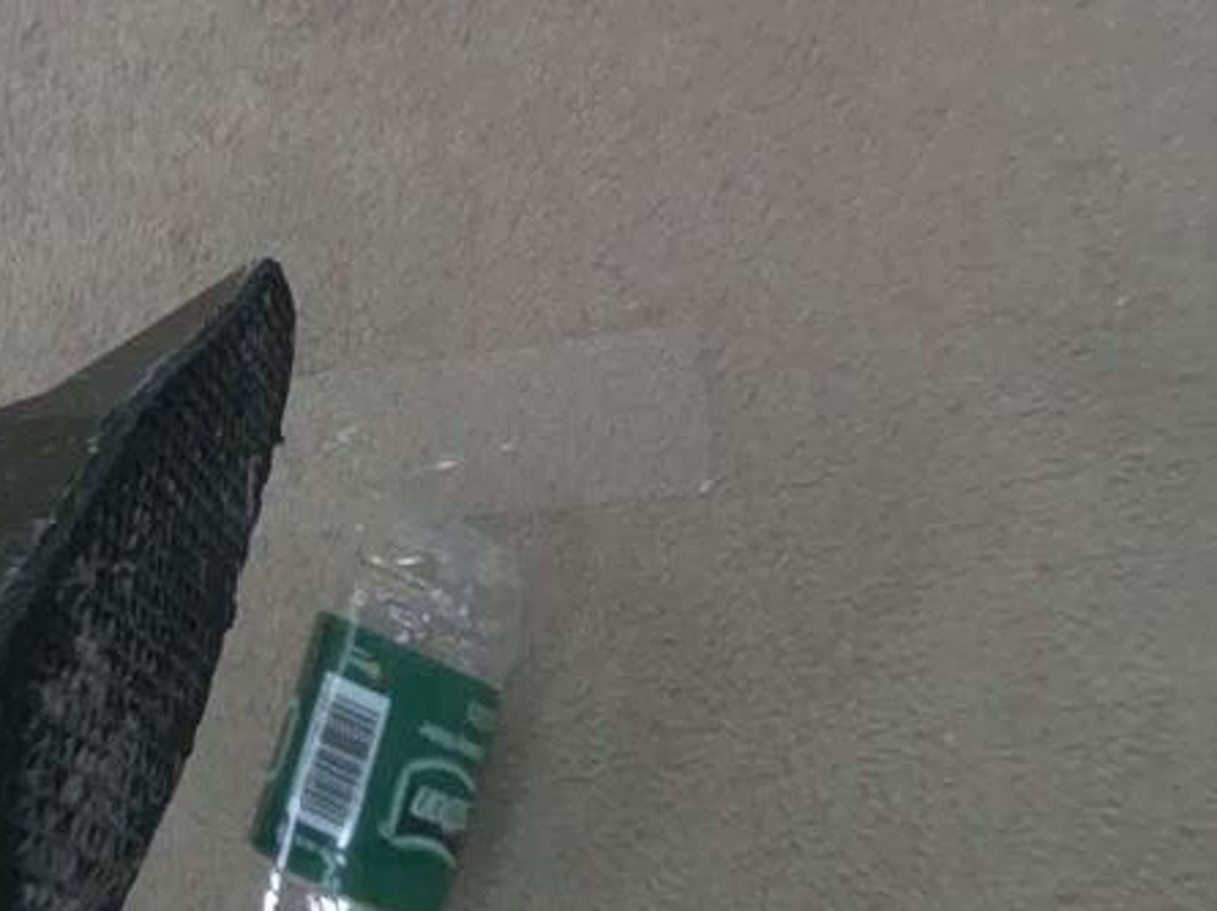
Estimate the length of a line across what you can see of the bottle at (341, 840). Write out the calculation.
True span: about 5.8 cm
Edges: (254, 817), (452, 871)
Span in pixels = sqrt((452 - 254)^2 + (871 - 817)^2) = 205 px
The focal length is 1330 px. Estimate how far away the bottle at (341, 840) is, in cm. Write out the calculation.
Depth = focal length * true span / span in pixels = 1330 * 5.8 / 205 = 37.6 cm
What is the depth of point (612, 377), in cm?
43.1
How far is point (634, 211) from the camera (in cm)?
45.2
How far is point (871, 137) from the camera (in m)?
0.441
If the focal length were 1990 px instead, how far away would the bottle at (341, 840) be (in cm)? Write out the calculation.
Depth = focal length * true span / span in pixels = 1990 * 5.8 / 205 = 56.3 cm
